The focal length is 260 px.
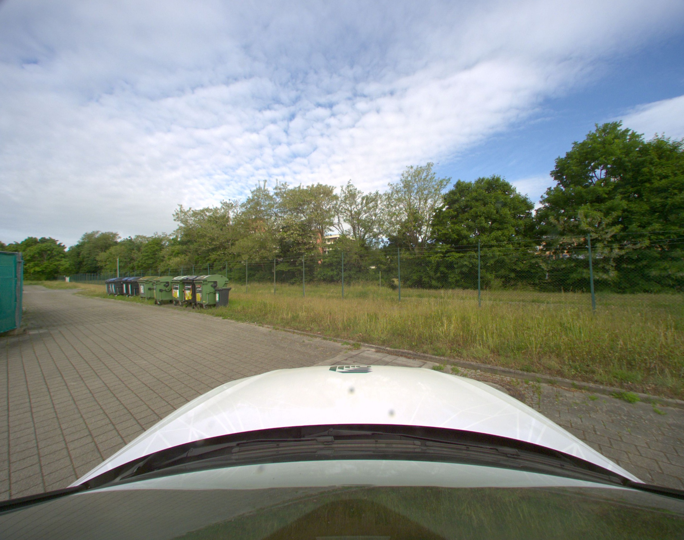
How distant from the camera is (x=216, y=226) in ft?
150

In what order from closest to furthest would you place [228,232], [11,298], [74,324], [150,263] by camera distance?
1. [11,298]
2. [74,324]
3. [228,232]
4. [150,263]

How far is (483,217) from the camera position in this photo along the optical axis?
19.1m

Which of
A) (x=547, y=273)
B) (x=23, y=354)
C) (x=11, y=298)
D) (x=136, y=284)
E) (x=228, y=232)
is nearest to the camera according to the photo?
(x=23, y=354)

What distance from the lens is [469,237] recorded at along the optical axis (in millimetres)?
19908

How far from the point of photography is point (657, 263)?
14248mm

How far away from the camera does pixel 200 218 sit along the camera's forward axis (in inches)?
1970

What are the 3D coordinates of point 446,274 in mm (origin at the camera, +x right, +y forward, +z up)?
(8250, 21112, -471)

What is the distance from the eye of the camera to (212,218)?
4360cm

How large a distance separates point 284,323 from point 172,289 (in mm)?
8600

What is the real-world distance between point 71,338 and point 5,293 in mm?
1662

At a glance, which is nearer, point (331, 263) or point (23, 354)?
point (23, 354)

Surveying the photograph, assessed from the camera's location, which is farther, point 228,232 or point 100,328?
point 228,232

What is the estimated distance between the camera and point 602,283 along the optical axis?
17.2 m

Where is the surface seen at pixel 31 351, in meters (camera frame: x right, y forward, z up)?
(-6.14, 4.98, -1.60)

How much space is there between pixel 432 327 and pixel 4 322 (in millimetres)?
9663

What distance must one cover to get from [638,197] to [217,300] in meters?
24.6

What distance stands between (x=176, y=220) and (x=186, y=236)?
26.2 ft

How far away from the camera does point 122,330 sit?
693 cm

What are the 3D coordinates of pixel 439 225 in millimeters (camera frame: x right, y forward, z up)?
(7943, 21878, 3619)

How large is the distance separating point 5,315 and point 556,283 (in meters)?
26.9

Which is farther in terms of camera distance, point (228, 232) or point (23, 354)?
point (228, 232)

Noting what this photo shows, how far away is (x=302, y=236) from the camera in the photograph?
30.4m
